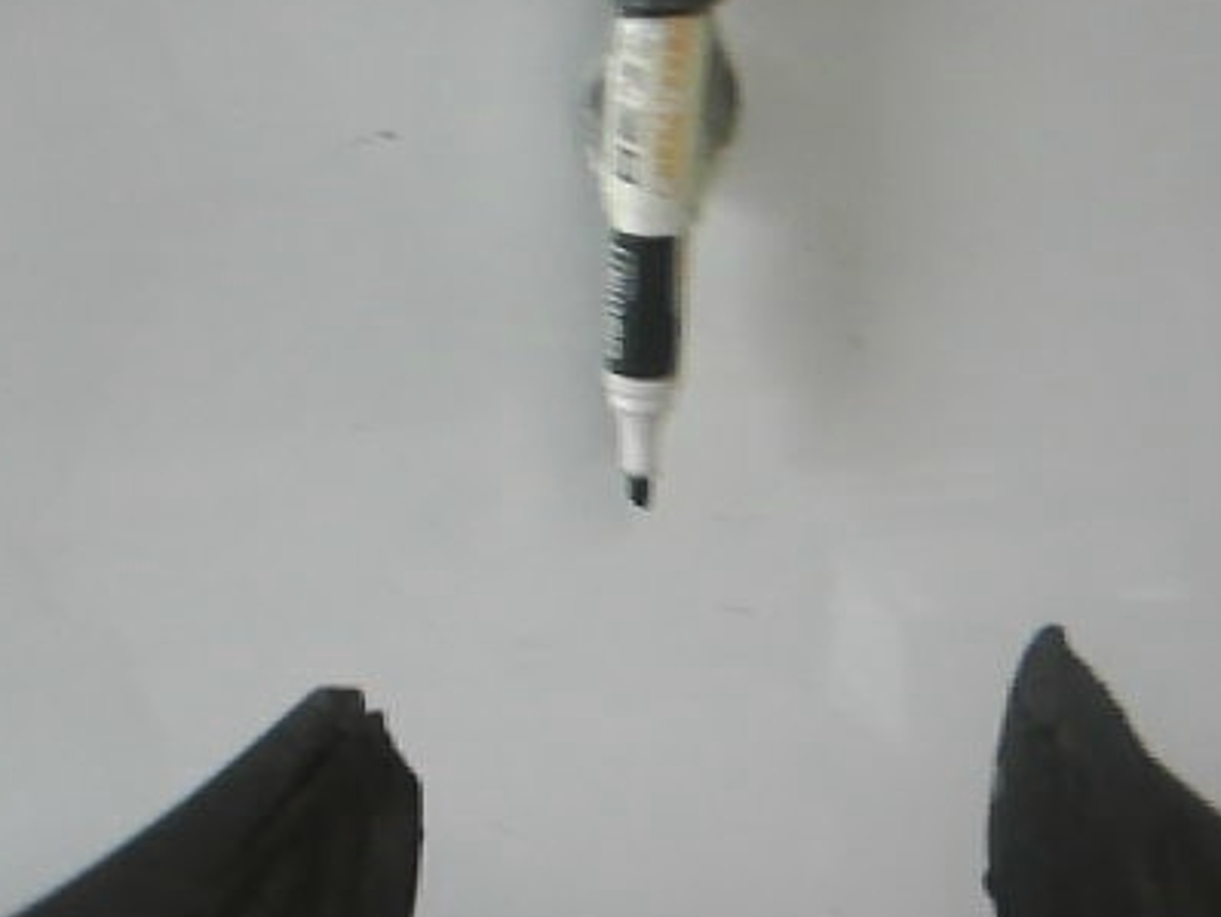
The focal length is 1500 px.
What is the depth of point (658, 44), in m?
0.257
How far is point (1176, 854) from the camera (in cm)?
9.1
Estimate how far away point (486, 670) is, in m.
0.344
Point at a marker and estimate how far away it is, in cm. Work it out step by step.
Pixel: (670, 84)
Edge pixels: (601, 140), (717, 150)
Apparent span = √((717 − 601)² + (150 − 140)²) = 116 px
Real span ≈ 2.1 cm
Distance from the camera = focal length × real span / apparent span = 1500 × 2.1 / 116 = 27.2 cm
